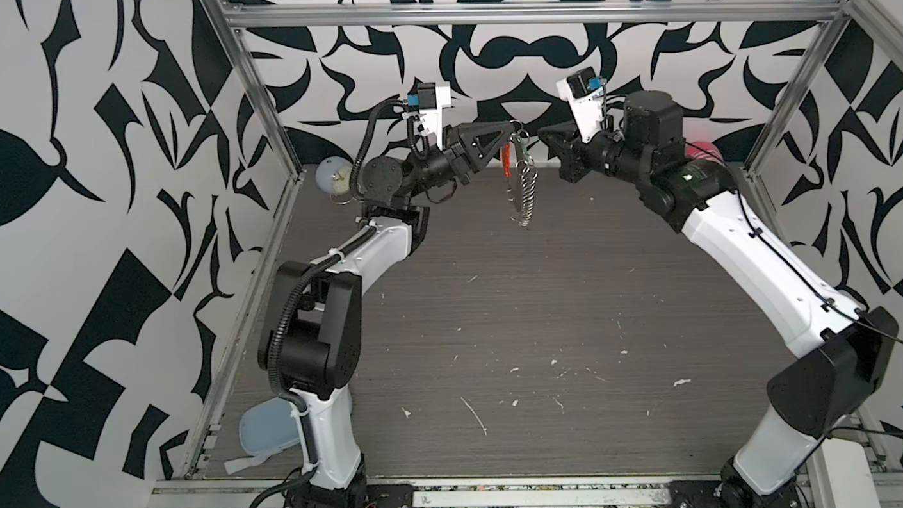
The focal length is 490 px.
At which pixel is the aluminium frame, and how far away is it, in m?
(234, 16), 0.956 m
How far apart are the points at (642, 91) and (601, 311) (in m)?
0.516
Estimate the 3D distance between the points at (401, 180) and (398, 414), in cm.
45.1
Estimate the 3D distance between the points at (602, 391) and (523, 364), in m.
0.152
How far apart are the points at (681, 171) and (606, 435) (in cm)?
49.9
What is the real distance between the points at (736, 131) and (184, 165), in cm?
121.8
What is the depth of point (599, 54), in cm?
105.7
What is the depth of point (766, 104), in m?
1.160
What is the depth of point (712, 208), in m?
0.539
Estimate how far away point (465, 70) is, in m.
1.082
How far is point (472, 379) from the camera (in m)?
0.896
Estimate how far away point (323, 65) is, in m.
1.067
